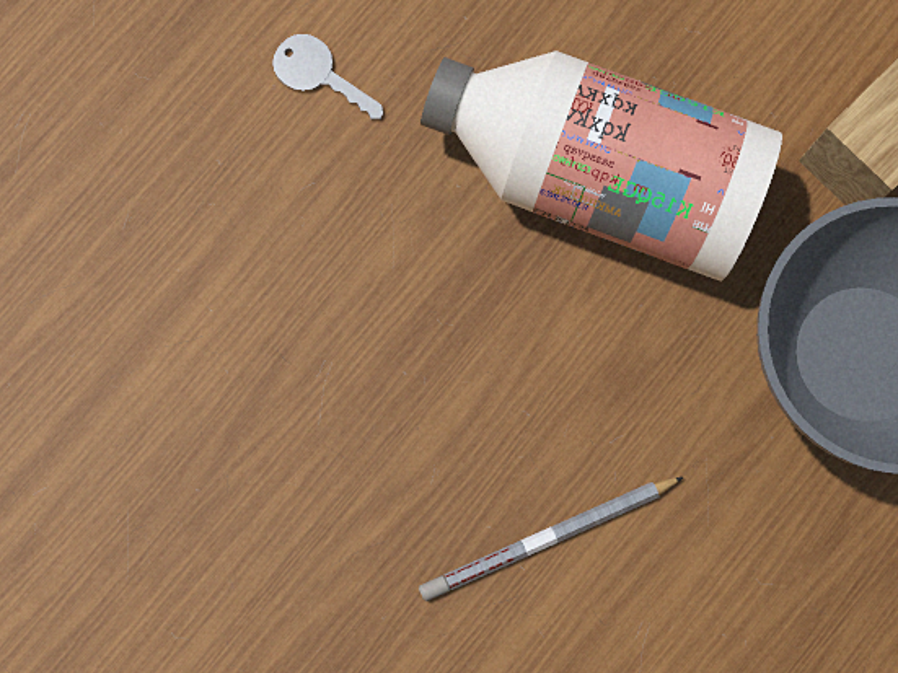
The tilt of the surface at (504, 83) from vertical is 51°.
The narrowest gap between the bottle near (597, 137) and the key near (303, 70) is 2.6 cm.
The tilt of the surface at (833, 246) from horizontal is 61°.
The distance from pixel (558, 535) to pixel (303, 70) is 23.4 cm.
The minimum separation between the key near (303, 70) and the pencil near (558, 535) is 19.5 cm.
